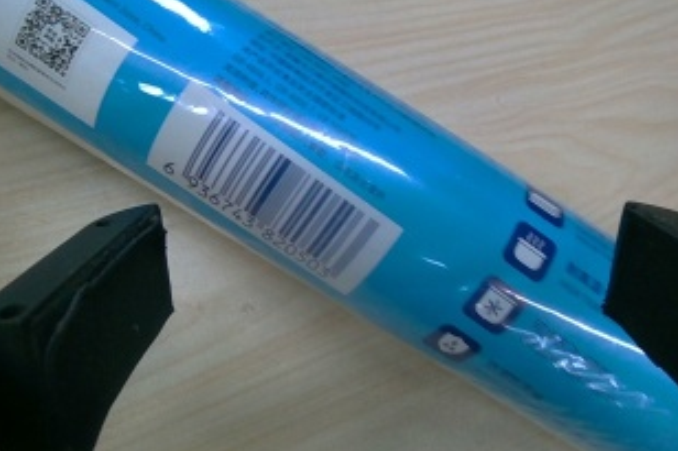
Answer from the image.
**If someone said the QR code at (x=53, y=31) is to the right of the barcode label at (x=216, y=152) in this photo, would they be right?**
no

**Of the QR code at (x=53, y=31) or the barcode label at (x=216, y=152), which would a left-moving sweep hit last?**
the QR code

